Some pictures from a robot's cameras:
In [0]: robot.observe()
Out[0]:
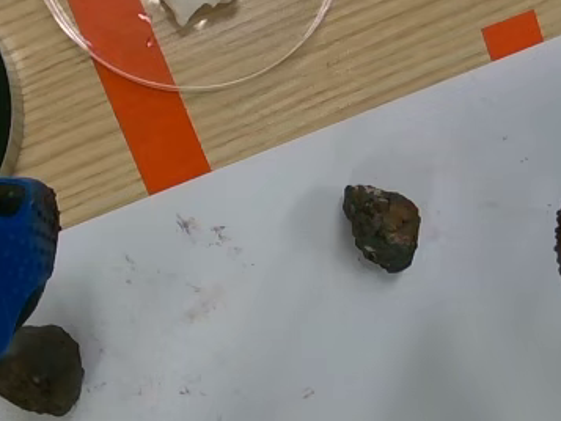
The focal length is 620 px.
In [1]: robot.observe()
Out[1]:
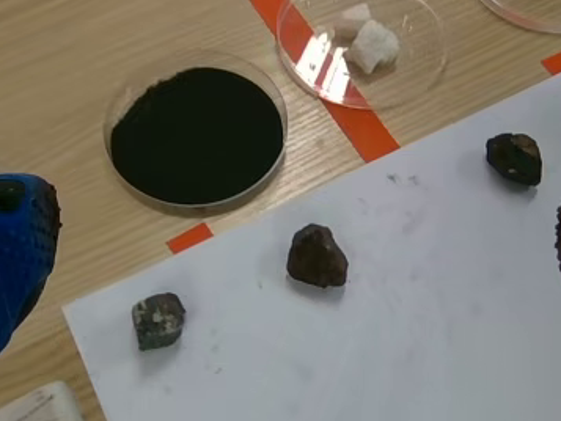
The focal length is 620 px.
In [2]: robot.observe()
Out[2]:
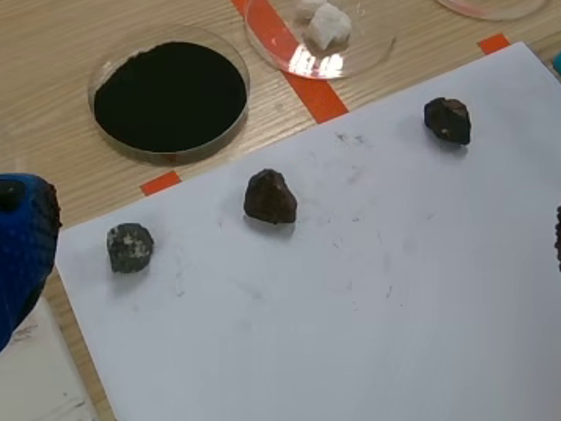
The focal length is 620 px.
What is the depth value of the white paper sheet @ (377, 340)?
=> 0.287 m
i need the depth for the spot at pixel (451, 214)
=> 0.321 m
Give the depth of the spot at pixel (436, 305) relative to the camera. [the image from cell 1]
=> 0.272 m
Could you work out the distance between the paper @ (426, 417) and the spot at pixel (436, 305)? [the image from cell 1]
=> 0.048 m
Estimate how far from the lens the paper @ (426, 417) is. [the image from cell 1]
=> 0.252 m
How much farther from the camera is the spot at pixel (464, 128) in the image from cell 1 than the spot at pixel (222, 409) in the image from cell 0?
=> 0.127 m
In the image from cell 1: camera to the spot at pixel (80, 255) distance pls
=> 0.276 m
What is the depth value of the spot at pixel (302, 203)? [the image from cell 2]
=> 0.319 m
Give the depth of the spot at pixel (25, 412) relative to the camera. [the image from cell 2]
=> 0.249 m
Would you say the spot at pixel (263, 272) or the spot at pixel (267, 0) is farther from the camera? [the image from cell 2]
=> the spot at pixel (267, 0)
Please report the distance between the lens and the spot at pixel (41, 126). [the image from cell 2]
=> 0.333 m
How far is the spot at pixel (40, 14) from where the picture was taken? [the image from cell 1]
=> 0.337 m
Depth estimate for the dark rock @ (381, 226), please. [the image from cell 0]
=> 0.174 m
